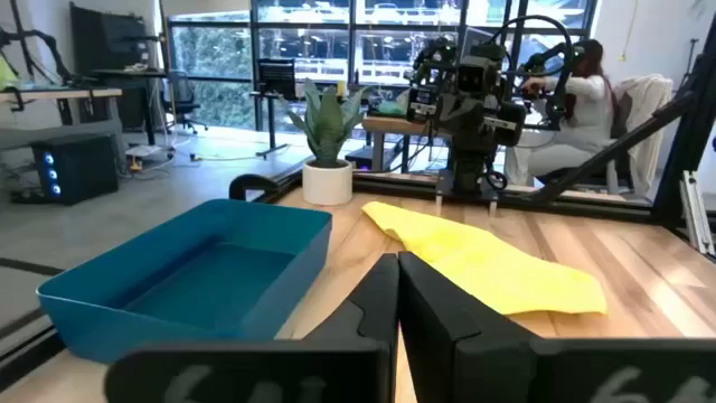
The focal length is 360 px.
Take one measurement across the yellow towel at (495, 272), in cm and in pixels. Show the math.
Actual size ≈ 30.9 cm
Edges: (375, 222), (588, 312)
Size in pixels = sqrt((588 - 375)^2 + (312 - 222)^2) = 231 px
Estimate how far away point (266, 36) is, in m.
3.788
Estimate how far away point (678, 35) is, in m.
3.039
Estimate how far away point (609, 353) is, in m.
0.035
